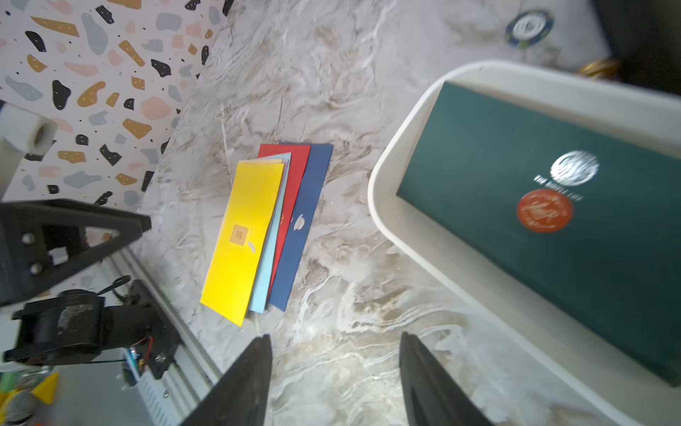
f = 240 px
Measured from the camera, the dark green envelope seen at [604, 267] is 15.6 centimeters away.
In the photo, the dark green envelope is found to the right of the gripper.
